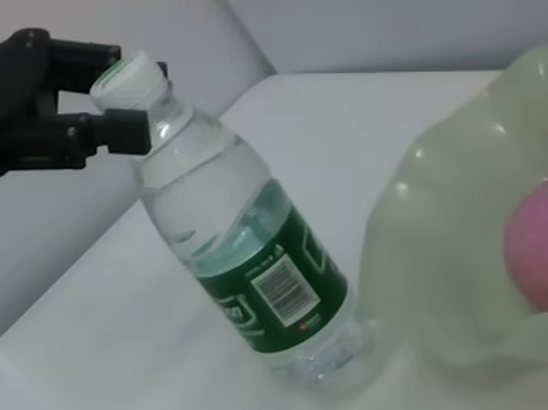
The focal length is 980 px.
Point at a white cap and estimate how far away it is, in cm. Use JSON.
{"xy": [134, 82], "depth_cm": 41.3}
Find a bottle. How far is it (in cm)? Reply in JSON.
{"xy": [217, 204], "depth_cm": 42.2}
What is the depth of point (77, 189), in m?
0.867
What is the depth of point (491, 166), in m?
0.500
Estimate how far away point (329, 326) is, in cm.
46.2
